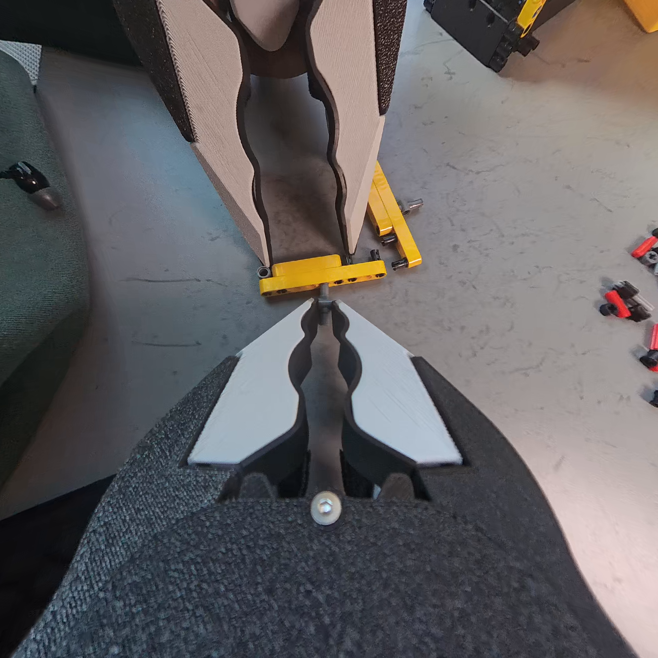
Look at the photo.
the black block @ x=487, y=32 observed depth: 17.7 centimeters
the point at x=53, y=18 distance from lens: 17.3 centimeters
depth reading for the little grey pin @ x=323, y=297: 15.2 centimeters
